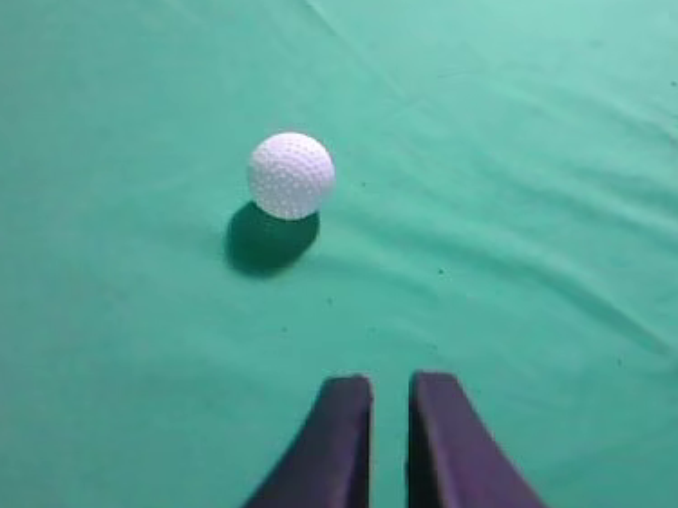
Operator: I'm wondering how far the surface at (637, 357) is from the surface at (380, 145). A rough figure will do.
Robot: 163 mm
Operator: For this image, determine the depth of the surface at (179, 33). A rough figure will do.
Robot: 501 mm
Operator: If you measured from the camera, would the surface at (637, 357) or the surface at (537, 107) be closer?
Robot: The surface at (637, 357)
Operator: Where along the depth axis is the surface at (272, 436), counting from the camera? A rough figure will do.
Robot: 343 mm
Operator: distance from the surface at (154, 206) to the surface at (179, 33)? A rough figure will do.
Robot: 134 mm
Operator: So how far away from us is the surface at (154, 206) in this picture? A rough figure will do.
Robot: 414 mm
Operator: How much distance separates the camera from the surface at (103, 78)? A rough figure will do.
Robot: 471 mm
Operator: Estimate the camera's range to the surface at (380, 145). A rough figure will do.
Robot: 450 mm
